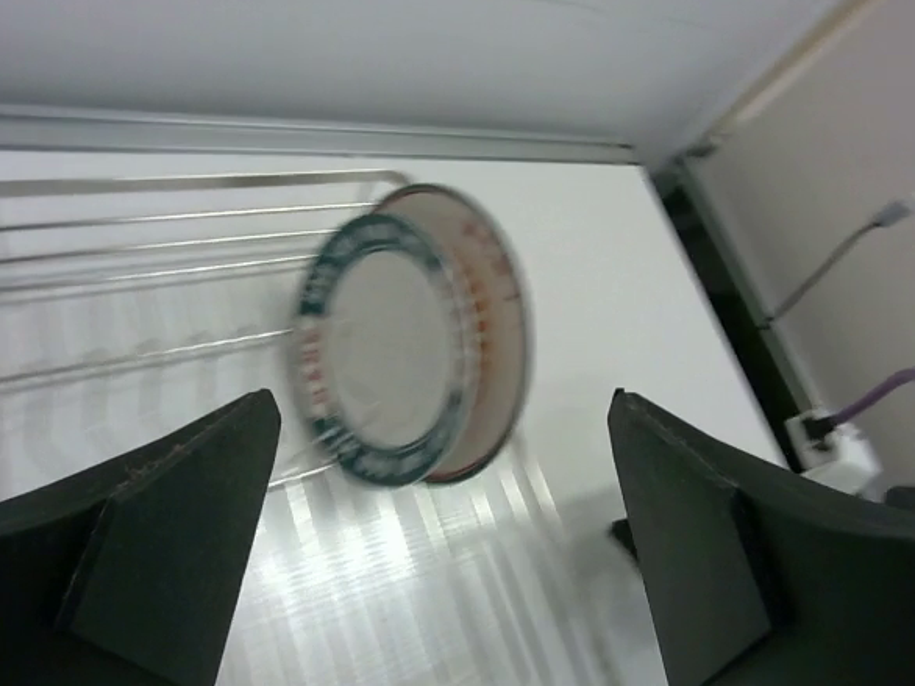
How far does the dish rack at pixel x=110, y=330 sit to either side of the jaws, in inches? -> left: 9.7
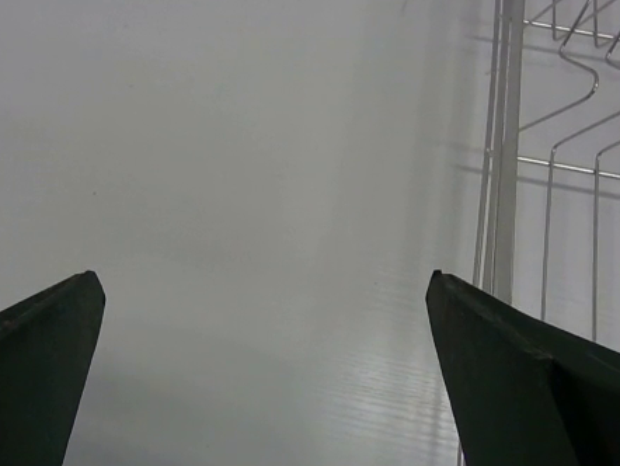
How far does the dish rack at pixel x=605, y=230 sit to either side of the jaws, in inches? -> right: 8.5
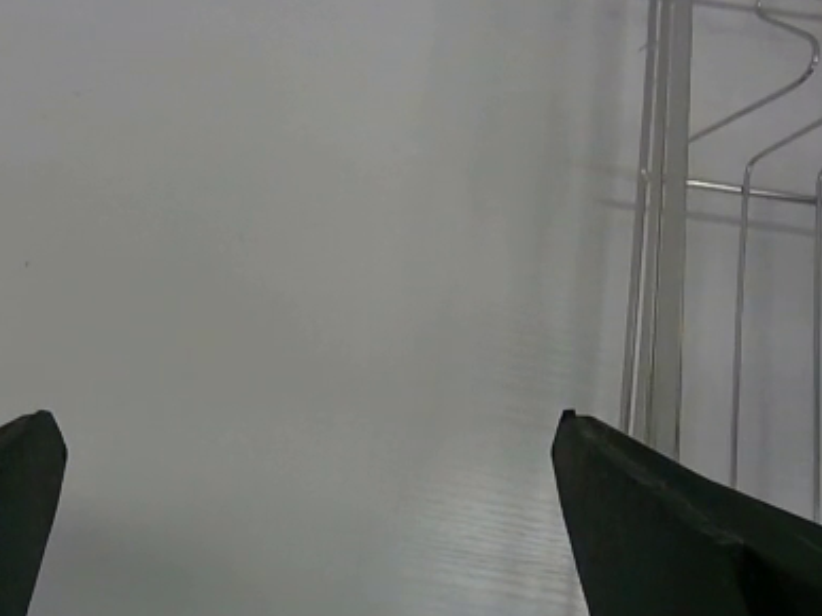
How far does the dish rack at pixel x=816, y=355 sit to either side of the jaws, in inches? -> right: 7.9
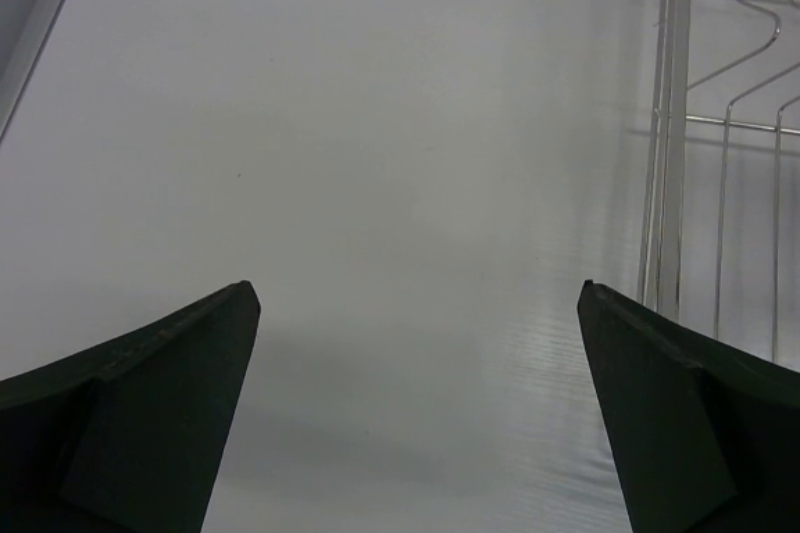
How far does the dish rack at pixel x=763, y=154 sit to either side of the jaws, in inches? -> right: 8.1
